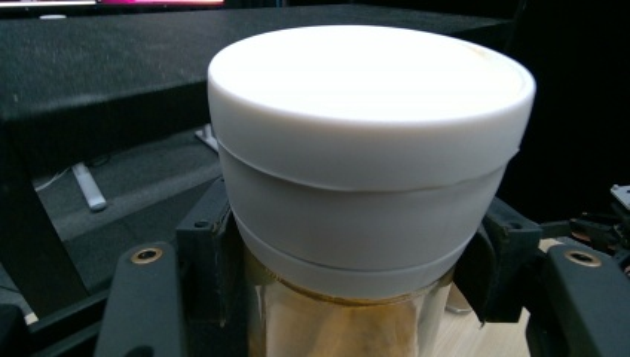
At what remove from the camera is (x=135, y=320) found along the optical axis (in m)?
0.052

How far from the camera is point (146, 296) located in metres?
0.057

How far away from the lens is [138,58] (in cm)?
11.5

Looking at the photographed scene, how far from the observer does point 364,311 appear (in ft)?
0.217

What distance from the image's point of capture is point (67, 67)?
10.2 centimetres

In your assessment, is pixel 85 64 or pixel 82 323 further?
pixel 85 64

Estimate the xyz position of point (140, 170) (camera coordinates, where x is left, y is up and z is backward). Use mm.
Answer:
(959, 47, -1761)

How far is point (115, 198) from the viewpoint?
1.526m

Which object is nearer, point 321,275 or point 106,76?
point 321,275

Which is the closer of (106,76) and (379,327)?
(379,327)

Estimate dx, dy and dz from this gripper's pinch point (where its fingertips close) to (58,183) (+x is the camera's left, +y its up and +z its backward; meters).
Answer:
(1.299, -0.016, -1.494)

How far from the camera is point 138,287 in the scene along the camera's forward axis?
2.32 inches

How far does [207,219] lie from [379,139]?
0.157 feet

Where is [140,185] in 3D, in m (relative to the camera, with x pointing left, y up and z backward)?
(0.891, -0.032, -1.637)

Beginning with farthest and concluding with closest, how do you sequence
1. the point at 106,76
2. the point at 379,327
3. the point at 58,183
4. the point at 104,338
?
the point at 58,183
the point at 106,76
the point at 379,327
the point at 104,338

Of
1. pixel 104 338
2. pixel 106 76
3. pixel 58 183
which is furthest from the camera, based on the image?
pixel 58 183

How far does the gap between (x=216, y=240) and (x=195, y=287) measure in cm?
1.3

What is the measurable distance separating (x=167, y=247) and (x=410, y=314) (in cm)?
5.5

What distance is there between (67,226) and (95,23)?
1.510m

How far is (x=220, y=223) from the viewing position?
0.074m

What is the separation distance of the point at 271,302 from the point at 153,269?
0.026 m

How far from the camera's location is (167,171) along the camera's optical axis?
176.7cm

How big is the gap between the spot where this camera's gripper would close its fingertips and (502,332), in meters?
0.367

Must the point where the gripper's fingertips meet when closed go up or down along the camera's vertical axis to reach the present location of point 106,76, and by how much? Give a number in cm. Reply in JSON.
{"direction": "up", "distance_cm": 3.8}

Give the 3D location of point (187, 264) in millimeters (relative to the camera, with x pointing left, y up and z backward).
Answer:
(28, -19, -72)

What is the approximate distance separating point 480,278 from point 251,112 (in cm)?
6.6

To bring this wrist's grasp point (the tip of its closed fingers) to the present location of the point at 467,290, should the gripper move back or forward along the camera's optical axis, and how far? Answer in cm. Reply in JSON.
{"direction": "back", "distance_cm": 3.1}
